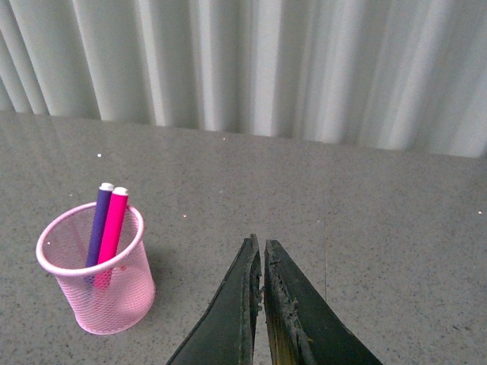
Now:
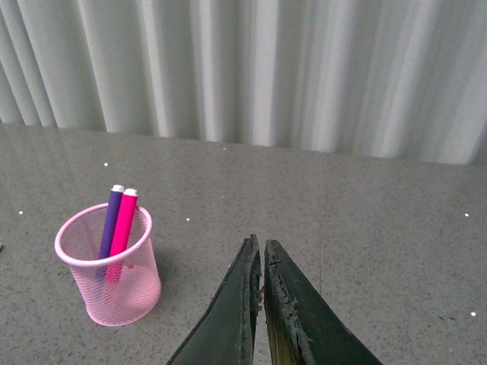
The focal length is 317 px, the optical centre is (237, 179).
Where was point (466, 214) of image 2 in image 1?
[480, 212]
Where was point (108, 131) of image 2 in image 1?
[103, 119]
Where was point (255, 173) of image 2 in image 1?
[256, 166]
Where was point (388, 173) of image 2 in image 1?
[396, 167]
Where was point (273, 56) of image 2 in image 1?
[277, 41]
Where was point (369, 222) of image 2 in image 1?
[377, 220]
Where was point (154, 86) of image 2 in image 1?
[150, 72]
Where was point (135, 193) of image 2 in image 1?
[125, 192]
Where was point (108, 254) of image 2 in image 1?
[96, 260]
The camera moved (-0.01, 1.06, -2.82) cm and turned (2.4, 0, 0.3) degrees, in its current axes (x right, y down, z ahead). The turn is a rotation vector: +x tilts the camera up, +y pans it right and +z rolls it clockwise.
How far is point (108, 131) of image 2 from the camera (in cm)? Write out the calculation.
Match in image 1: (103, 119)
Lens distortion: small
Without the rotation = (103, 119) rotated by (-2.4, 0, -0.3) degrees = (104, 133)
Parallax in x = 104 − 108 = -4 px, too small to triangulate
Depth by eye ≈ 73.7 cm
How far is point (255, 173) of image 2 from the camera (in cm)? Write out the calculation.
Match in image 1: (256, 166)
Lens distortion: small
Without the rotation = (256, 166) rotated by (-2.4, 0, -0.3) degrees = (256, 179)
Parallax in y = 179 − 173 = 6 px, too small to triangulate
Depth by eye ≈ 57.6 cm
